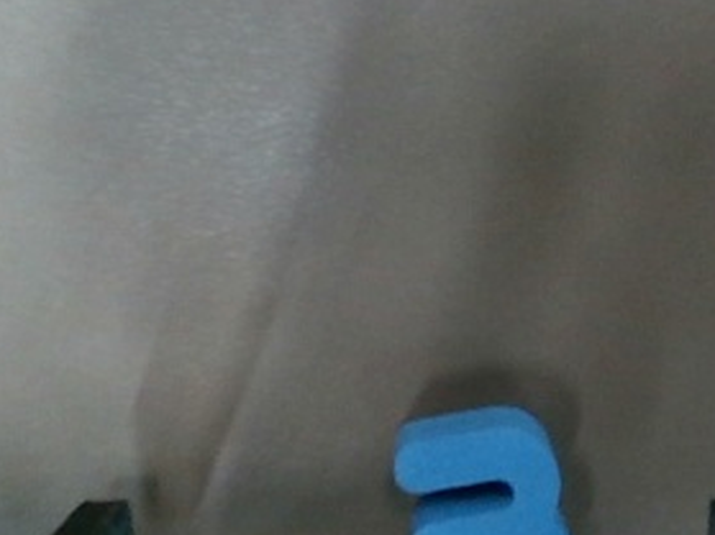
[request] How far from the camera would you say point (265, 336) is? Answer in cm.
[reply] around 15.5 centimeters
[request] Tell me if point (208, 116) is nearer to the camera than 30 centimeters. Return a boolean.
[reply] true
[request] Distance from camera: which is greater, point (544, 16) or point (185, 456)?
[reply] point (185, 456)
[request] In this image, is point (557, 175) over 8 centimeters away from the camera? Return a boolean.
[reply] true
